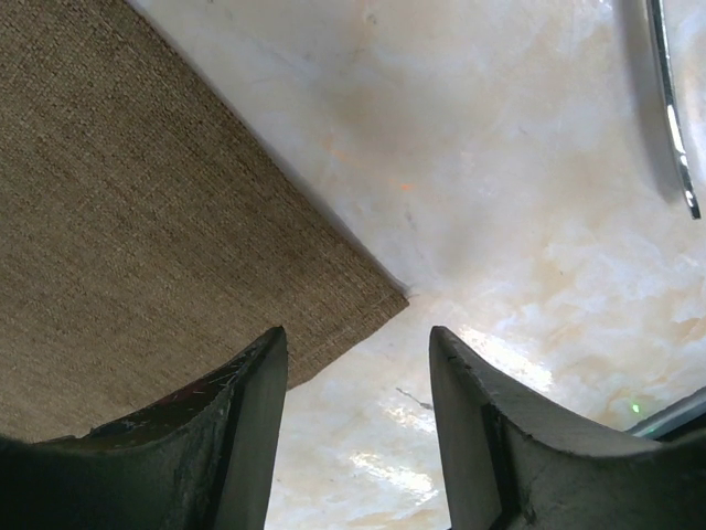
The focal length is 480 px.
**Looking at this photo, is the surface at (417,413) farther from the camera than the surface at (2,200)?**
Yes

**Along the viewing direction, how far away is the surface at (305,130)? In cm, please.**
12.9

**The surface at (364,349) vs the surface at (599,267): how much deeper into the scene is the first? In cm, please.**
2.6

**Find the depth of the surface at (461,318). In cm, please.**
16.9

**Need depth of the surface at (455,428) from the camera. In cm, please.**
10.5

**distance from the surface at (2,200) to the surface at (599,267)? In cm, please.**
18.7

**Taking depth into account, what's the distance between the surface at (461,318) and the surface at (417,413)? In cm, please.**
5.7

